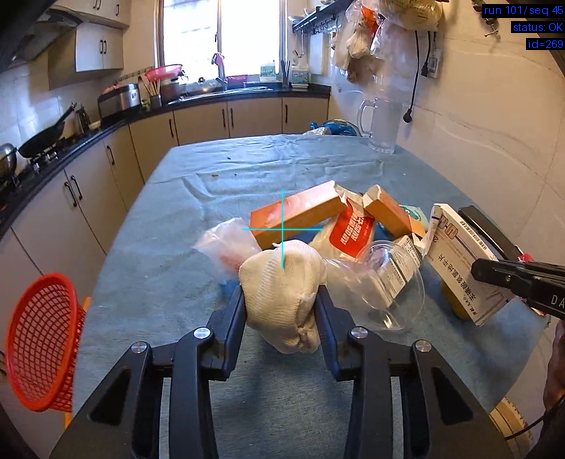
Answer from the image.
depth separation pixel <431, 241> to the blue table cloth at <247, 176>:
206 mm
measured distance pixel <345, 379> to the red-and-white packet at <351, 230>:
168 mm
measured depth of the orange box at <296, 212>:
213 mm
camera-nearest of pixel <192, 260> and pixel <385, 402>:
Pixel <385, 402>
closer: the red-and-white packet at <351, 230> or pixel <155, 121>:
The red-and-white packet at <351, 230>
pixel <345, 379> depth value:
63 mm
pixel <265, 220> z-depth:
229 mm
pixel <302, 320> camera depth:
99 mm
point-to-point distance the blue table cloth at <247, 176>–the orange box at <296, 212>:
193 mm
